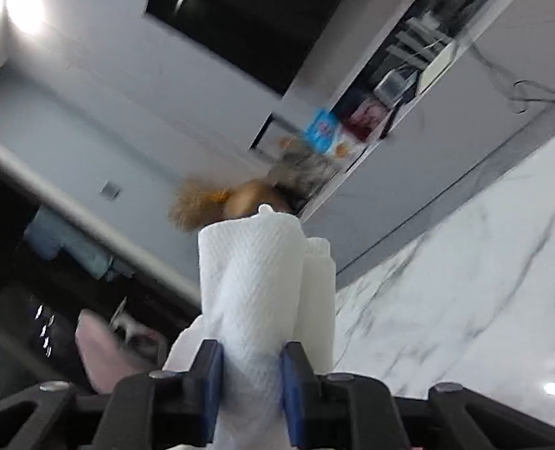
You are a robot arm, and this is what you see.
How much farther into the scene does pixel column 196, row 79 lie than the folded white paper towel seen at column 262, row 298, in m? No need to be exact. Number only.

2.1

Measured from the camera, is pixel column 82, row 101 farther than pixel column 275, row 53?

Yes

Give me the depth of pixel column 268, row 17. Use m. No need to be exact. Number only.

1.7

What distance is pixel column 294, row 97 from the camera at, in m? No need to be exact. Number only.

2.1

